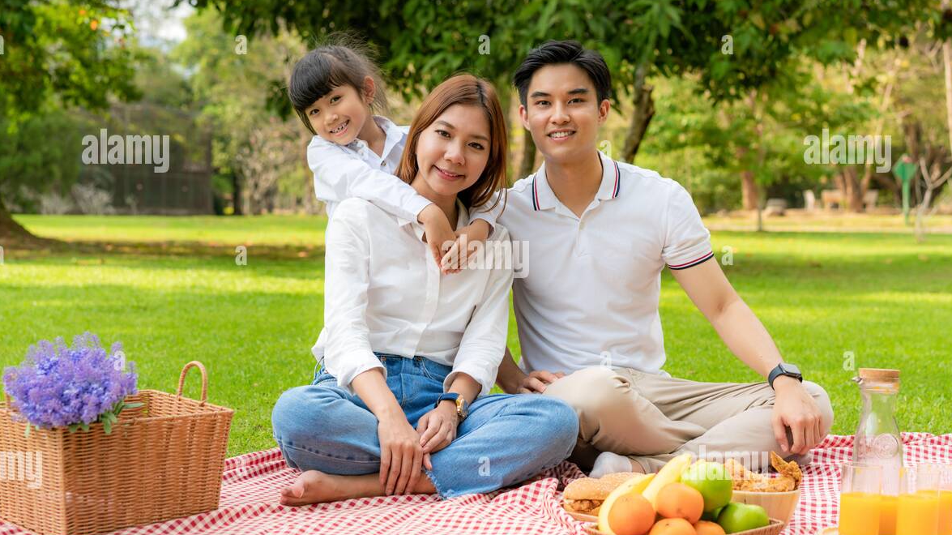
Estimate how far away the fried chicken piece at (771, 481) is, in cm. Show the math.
Edges: (731, 477), (801, 469)
Actual span ≈ 22.1 cm
Span in the image = sqrt((801 - 731)^2 + (477 - 469)^2) = 70 px
Focal length ≈ 1130 px
Distance from the camera = focal length * actual span / span in the image = 1130 * 22.1 / 70 = 356.8 cm
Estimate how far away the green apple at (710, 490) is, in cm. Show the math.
Edges: (694, 462), (726, 506)
Actual span ≈ 15.2 cm
Span in the image = sqrt((726 - 694)^2 + (506 - 462)^2) = 54 px
Distance from the camera = focal length * actual span / span in the image = 1130 * 15.2 / 54 = 318.1 cm
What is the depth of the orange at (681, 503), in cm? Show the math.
Edges: (653, 502), (704, 502)
Actual span ≈ 14.1 cm
Span in the image = 704 - 653 = 51 px
Distance from the camera = focal length * actual span / span in the image = 1130 * 14.1 / 51 = 312.4 cm
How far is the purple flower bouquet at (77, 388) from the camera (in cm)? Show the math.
Edges: (3, 382), (137, 382)
Actual span ≈ 37.8 cm
Span in the image = 137 - 3 = 134 px
Distance from the camera = focal length * actual span / span in the image = 1130 * 37.8 / 134 = 318.8 cm
